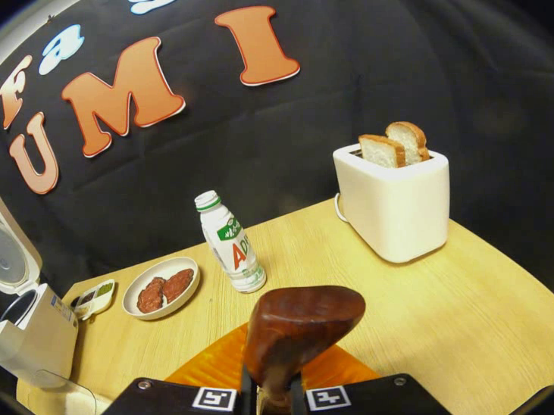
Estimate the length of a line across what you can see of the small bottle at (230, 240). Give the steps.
Real size ≈ 5.8 cm
Endpoints: (212, 250), (245, 233)
Size in pixels = sqrt((245 - 212)^2 + (250 - 233)^2) = 37 px
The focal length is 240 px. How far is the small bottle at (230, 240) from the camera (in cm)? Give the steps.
Distance = focal length * real size / size in pixels = 240 * 5.8 / 37 = 37.6 cm
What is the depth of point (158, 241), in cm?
74.3
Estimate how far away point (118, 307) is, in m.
0.470
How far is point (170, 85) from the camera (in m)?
0.514
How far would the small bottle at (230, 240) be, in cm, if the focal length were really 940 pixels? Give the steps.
Distance = focal length * real size / size in pixels = 940 * 5.8 / 37 = 147.4 cm
